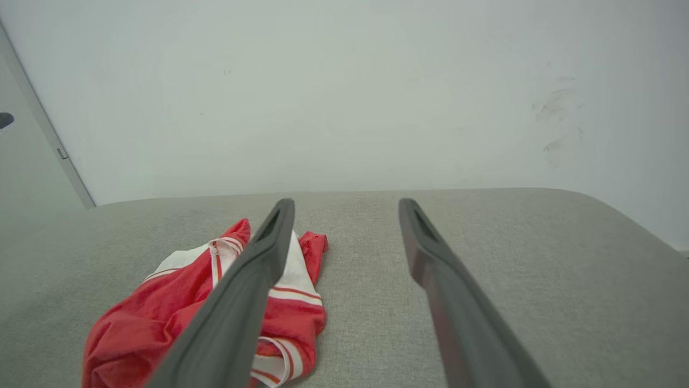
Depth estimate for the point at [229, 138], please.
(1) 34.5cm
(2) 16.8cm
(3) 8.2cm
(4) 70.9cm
4
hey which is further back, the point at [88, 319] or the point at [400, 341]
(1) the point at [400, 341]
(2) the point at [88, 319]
2
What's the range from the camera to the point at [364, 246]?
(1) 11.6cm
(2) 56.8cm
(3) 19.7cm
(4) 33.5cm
4
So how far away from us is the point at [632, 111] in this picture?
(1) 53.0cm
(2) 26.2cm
1
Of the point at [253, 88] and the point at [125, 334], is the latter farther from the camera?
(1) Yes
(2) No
2
